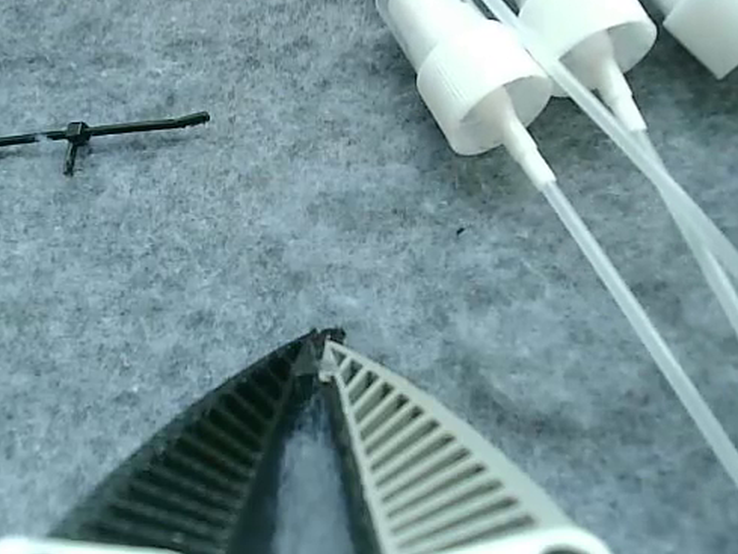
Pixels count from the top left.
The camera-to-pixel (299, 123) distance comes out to 16.1 cm.
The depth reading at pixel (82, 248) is 16.2 cm.
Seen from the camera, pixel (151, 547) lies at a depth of 8.2 cm.
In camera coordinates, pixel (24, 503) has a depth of 14.8 cm.
